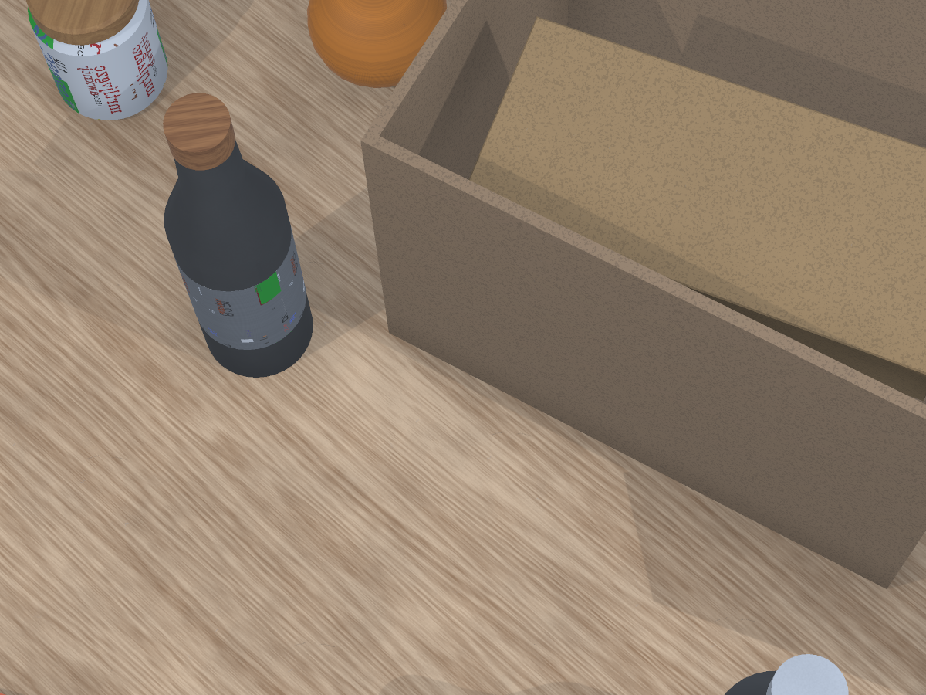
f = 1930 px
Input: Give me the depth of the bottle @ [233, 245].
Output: 92.0 cm
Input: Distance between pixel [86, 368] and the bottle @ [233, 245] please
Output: 18.4 cm
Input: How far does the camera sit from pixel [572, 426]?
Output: 104.3 cm
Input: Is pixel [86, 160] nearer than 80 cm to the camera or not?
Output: no
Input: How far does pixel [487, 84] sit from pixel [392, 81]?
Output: 11.6 cm
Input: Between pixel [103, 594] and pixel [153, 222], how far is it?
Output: 21.7 cm
